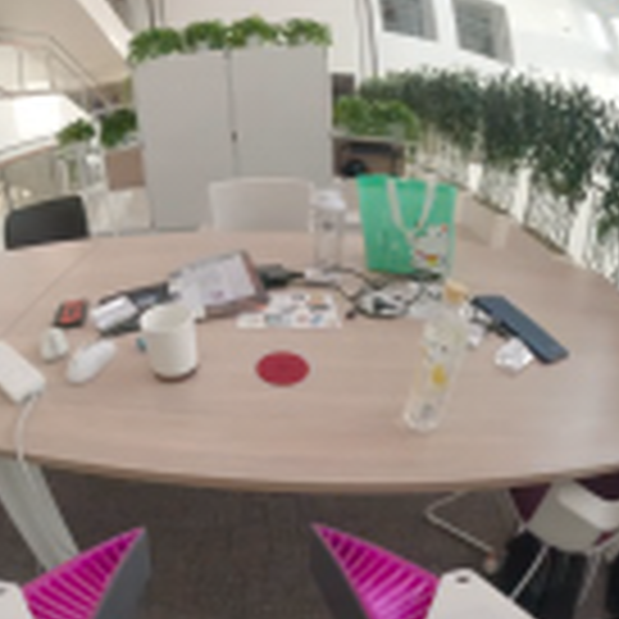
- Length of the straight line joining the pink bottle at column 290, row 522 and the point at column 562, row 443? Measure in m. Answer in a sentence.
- This photo doesn't show any pink bottle.
- At which pixel can you see a red disc, and how far away, in m?
- column 284, row 366, 0.698 m
- Give me the depth of the long meeting tabletop at column 270, row 411. Measure in m. Answer in a sentence.
- By my estimate, the long meeting tabletop at column 270, row 411 is 0.595 m from the camera.
